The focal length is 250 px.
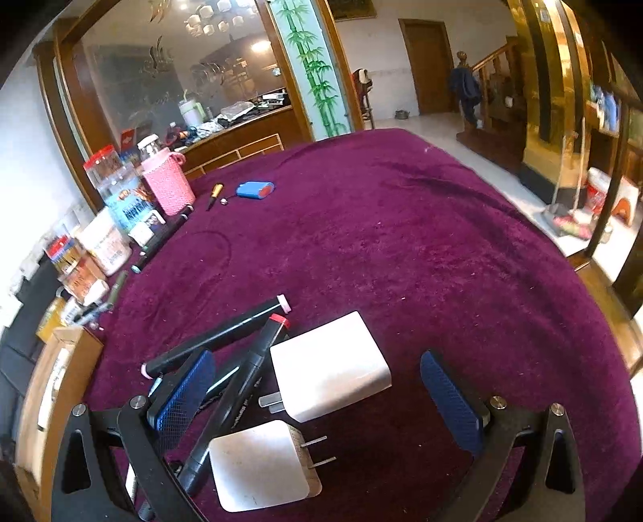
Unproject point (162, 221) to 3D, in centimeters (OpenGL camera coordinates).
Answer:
(-32.5, 11.6, -43.8)

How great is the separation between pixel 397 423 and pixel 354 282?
0.371ft

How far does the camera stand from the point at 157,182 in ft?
1.305

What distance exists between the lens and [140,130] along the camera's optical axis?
98.0 cm

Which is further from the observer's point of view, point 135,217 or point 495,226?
point 135,217

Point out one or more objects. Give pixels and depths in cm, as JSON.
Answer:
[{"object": "smaller white charger", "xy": [257, 464], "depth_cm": 9.2}, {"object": "blue box", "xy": [255, 190], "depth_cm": 37.1}, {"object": "pink woven bottle", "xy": [169, 185], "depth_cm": 41.3}, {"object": "large white charger", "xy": [330, 363], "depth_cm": 12.2}]

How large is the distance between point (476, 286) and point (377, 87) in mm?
4474

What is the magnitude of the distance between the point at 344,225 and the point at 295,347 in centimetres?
16.1

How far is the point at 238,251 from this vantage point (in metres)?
0.277

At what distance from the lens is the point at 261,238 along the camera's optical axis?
0.926ft

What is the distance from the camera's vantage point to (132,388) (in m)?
0.168

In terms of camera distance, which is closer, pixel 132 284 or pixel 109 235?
pixel 132 284

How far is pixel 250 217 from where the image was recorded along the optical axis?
33.2cm

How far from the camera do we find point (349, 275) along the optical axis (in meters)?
0.202

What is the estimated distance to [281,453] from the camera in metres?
0.095

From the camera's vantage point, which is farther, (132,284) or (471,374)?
(132,284)

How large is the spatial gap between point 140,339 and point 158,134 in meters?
1.427

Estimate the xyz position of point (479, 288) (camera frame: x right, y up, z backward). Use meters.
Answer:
(0.120, -0.008, -0.155)
